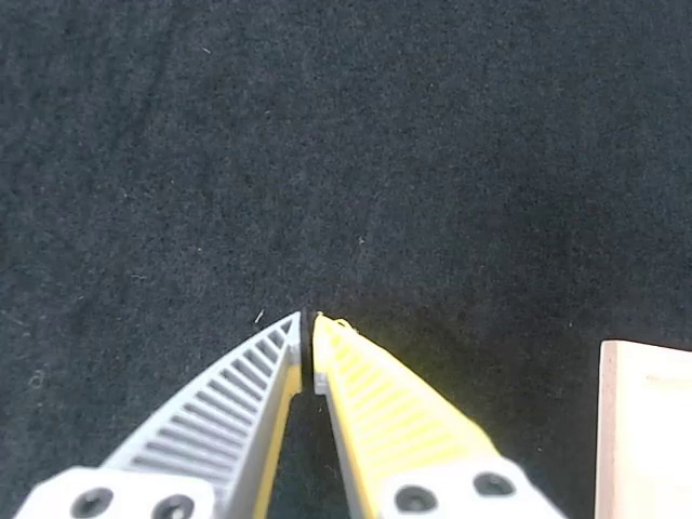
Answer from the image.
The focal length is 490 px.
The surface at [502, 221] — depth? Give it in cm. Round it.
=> 17cm
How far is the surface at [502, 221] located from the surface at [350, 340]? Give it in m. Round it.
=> 0.08m
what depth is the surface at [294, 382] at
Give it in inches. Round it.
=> 5in
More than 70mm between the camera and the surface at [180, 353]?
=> Yes
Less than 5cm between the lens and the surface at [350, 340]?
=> No
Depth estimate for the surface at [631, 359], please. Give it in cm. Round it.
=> 16cm
